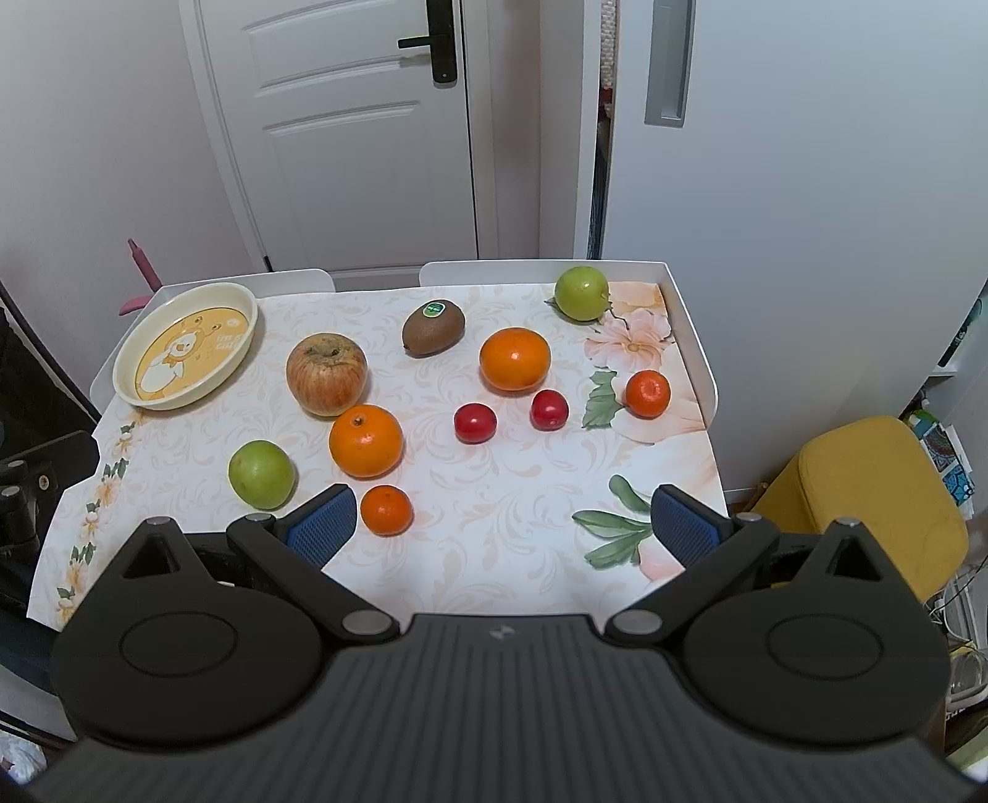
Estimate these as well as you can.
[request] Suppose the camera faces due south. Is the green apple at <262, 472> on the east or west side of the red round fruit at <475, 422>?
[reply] East
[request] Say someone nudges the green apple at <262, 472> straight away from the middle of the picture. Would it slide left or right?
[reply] Left
